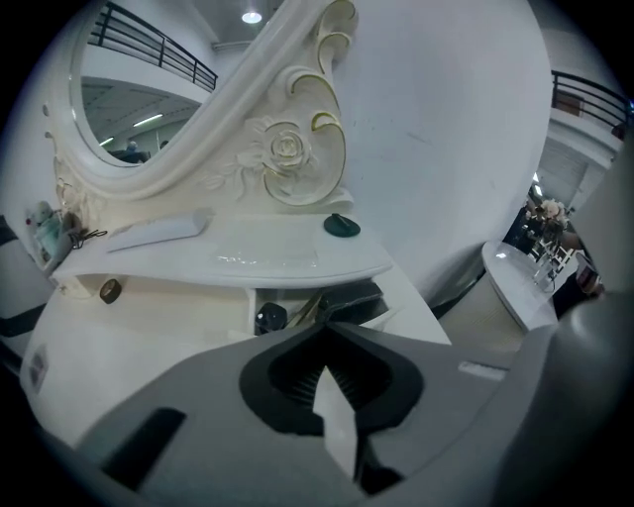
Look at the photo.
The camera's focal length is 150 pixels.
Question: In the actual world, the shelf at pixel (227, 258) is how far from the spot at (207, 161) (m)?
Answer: 0.14

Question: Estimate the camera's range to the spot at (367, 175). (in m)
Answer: 0.26

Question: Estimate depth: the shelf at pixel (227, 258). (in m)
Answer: 0.14

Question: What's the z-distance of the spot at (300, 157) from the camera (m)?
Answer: 0.17

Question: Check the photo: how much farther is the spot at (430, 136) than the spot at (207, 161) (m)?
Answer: 0.07

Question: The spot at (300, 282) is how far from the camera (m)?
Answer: 0.14

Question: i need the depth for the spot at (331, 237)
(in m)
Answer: 0.20

